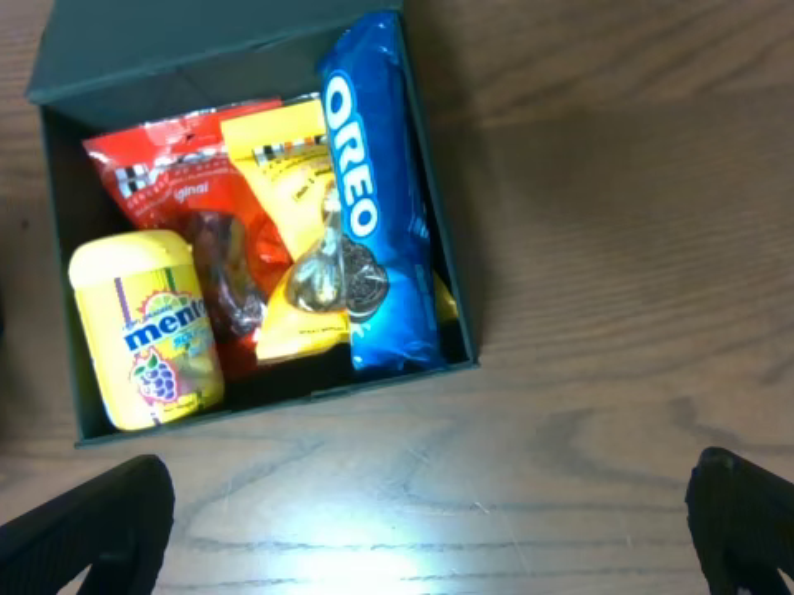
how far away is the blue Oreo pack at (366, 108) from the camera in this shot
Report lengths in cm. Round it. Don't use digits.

twenty-five centimetres

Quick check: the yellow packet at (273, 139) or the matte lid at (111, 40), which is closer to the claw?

the yellow packet

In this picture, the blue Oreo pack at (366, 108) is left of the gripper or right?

left

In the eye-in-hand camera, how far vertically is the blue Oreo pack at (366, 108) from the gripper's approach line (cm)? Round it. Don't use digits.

up by five centimetres

